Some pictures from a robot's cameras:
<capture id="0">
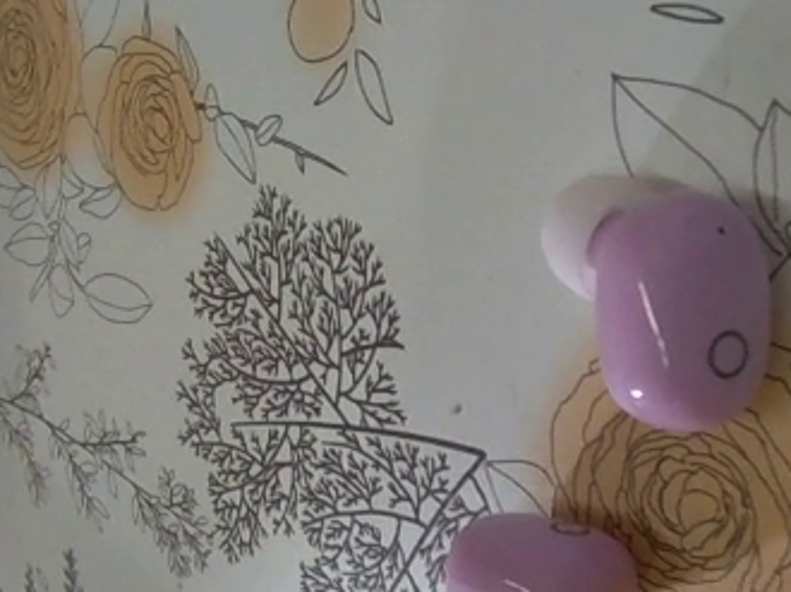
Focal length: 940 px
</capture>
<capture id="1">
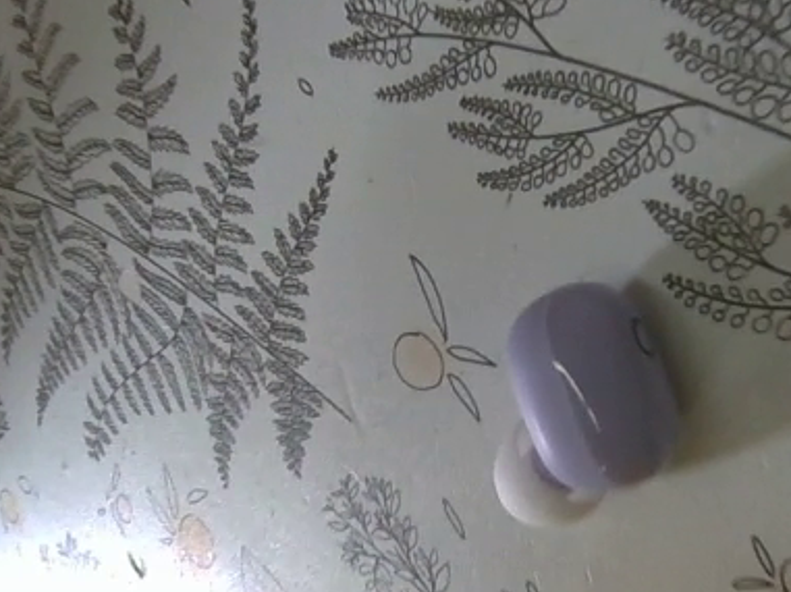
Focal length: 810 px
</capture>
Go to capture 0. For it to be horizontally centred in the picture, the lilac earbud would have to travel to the left.
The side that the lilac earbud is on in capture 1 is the right.
